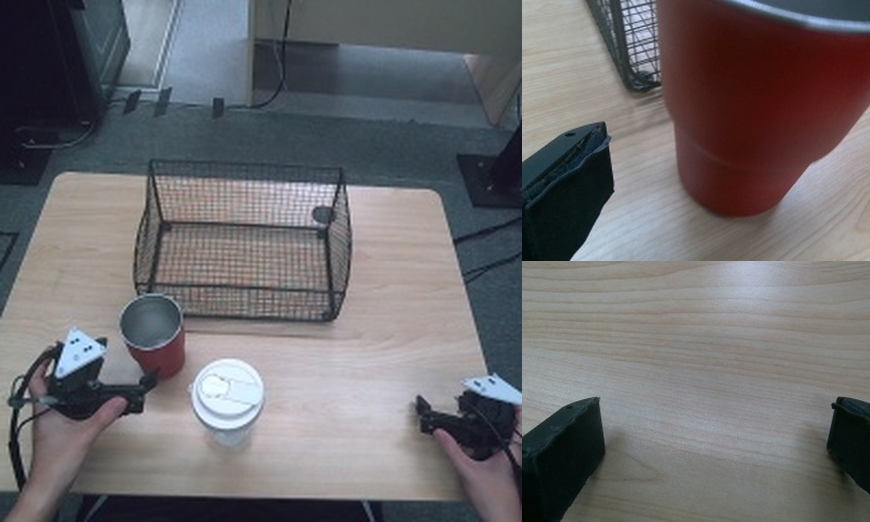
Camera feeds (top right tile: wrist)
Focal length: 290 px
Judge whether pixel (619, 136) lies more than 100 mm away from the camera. Yes
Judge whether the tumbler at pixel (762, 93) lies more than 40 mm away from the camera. Yes
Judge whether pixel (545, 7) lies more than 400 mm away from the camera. No
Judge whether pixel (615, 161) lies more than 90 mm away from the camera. Yes
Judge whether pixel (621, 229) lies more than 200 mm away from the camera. No
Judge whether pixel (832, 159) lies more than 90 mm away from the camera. Yes
